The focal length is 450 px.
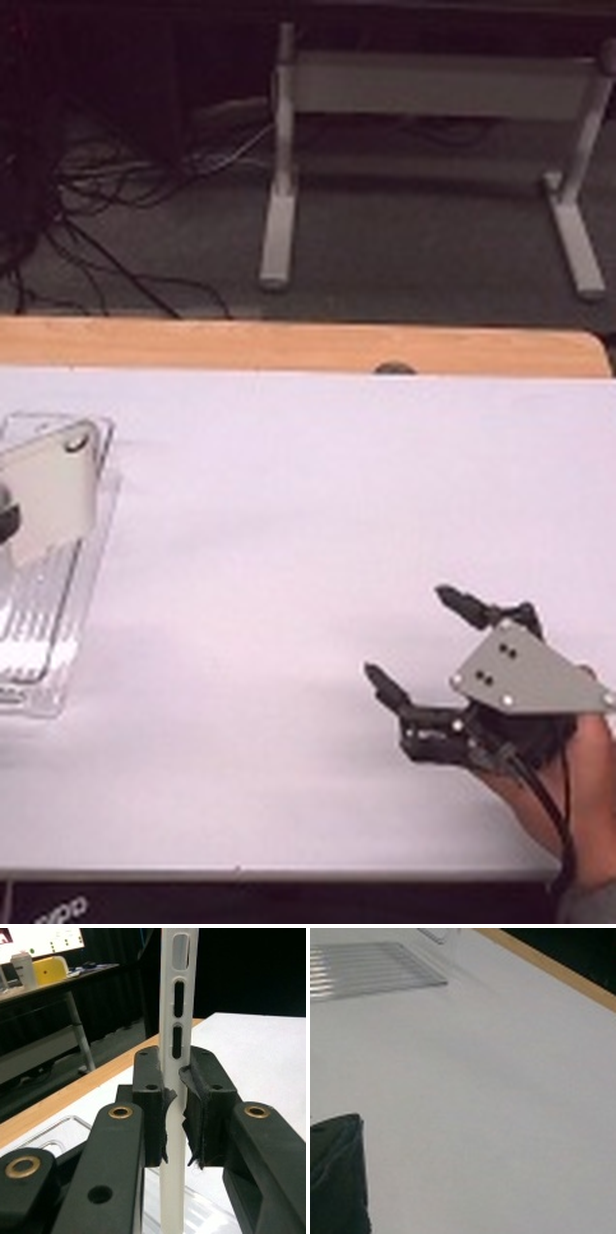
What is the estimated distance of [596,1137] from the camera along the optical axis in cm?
28.7

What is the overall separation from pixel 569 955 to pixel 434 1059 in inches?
62.82

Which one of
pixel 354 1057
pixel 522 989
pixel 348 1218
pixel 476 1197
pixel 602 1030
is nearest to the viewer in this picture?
pixel 348 1218

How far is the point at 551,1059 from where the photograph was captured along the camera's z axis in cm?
35.6

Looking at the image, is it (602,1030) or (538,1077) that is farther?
(602,1030)

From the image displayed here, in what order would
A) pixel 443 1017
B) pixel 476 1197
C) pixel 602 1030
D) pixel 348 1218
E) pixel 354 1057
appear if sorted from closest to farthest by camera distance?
1. pixel 348 1218
2. pixel 476 1197
3. pixel 354 1057
4. pixel 443 1017
5. pixel 602 1030

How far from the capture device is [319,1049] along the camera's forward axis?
0.981 feet

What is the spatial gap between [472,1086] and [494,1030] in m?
0.09

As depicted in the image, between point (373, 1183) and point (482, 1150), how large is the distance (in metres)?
0.07

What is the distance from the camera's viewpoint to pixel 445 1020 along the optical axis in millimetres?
368

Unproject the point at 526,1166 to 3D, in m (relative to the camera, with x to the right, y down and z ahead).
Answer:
(0.036, 0.049, 0.251)

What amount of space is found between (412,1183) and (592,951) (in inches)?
68.02

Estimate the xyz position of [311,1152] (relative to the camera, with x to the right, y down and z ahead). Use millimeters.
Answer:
(-26, 12, 79)

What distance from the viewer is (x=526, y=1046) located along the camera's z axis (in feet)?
1.19

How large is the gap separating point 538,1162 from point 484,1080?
79 mm

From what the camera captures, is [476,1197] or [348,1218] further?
[476,1197]

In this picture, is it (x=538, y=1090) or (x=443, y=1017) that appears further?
(x=443, y=1017)

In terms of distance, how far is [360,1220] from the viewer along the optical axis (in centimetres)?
8.7

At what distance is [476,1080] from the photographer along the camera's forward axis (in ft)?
1.02

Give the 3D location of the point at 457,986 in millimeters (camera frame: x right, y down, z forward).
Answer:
(-4, -87, 424)

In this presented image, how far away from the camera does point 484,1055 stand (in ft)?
1.11

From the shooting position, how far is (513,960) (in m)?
0.52

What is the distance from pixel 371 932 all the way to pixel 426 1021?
117 millimetres
